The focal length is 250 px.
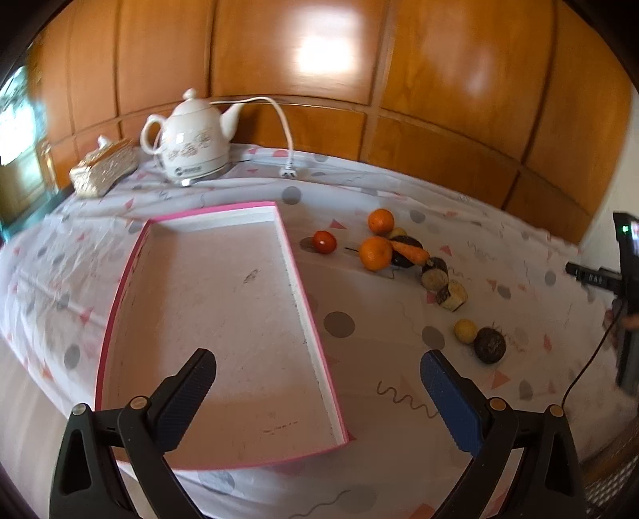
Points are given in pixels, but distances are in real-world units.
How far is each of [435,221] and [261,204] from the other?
299 millimetres

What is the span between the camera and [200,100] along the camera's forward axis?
1.144 ft

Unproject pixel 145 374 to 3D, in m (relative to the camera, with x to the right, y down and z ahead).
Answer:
(-0.152, 0.085, 0.166)

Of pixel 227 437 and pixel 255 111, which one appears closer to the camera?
pixel 227 437

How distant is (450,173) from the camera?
466 millimetres

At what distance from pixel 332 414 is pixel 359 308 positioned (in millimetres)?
120

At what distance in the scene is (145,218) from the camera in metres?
0.324

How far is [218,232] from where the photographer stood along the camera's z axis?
0.309 metres

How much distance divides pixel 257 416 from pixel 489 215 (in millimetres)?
608

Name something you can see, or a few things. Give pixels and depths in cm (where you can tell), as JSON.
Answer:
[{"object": "table", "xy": [379, 399], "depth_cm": 18.4}, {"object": "tomato", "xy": [324, 242], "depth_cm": 29.6}, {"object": "white kettle", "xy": [192, 140], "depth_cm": 36.2}, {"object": "carrot", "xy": [411, 249], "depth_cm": 28.3}, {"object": "tissue box", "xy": [102, 172]}, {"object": "small yellow fruit", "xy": [465, 331], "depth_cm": 22.9}]

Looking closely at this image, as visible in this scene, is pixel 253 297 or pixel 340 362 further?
pixel 253 297

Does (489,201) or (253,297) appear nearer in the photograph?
(253,297)

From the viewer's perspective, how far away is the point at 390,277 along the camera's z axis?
0.295 m

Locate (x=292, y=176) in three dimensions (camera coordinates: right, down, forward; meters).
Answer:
(-0.047, -0.192, 0.434)

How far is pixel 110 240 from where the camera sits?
0.946 ft

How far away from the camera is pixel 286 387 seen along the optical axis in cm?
18.1

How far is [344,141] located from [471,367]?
0.487 metres

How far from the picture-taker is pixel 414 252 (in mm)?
280
